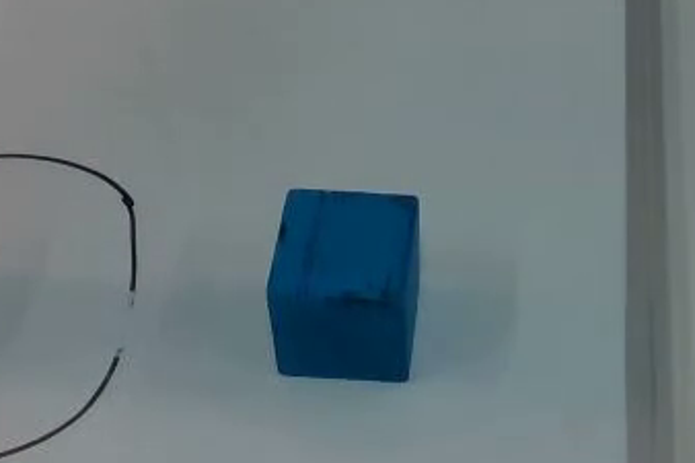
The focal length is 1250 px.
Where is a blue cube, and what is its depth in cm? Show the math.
Pixel: (344, 272)
Edges: (338, 376), (348, 191)
Size in the image = √((348 − 338)² + (376 − 191)²) = 185 px
True size ≈ 6.7 cm
Distance from the camera = focal length × true size / size in the image = 1250 × 6.7 / 185 = 45.3 cm
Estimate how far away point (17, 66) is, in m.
0.577
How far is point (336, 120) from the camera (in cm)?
54.5
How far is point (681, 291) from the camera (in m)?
0.484
